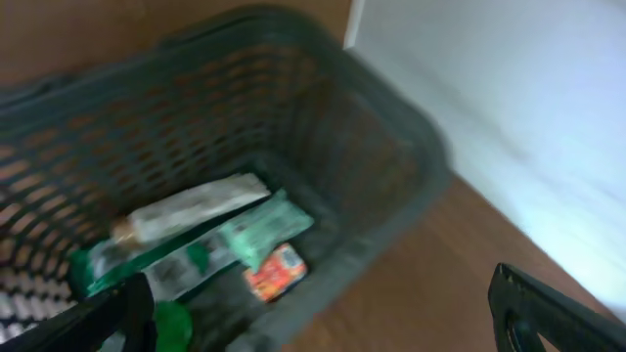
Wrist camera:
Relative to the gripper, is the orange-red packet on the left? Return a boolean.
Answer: True
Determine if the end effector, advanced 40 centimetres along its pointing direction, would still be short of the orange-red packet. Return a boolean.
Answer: False
